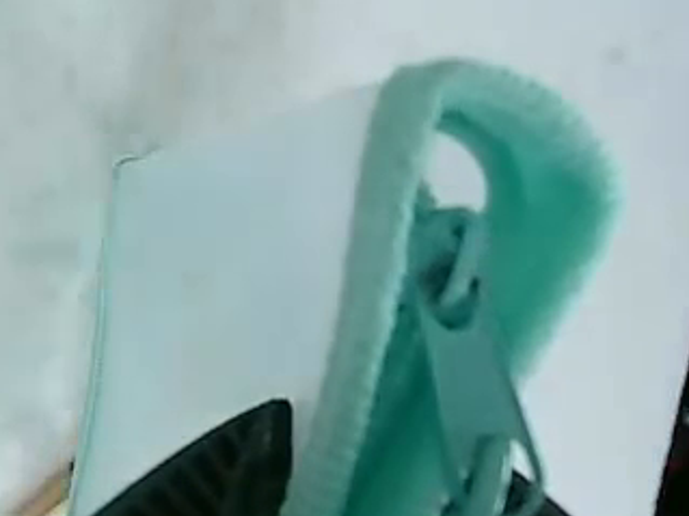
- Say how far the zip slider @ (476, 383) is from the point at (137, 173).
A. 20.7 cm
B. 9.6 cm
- A
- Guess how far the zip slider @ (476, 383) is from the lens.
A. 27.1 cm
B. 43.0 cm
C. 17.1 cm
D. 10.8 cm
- D
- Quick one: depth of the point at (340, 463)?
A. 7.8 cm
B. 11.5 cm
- B
